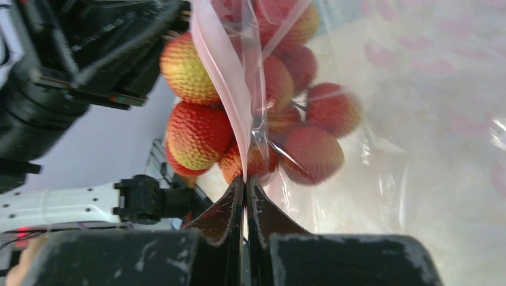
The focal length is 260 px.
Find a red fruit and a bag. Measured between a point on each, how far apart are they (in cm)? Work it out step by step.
Red fruit: at (313, 158), depth ≈ 13.4 cm
Bag: at (357, 83), depth ≈ 31.0 cm
Gap in the image plane ≈ 12.4 cm
Depth gap = 31.0 - 13.4 = 17.6 cm
Straight-line distance = √(gap in the image plane² + depth gap²) = √(12.4² + 17.6²) = 21.5 cm
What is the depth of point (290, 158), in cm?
13.6
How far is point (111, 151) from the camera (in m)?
0.736
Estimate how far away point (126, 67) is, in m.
0.170
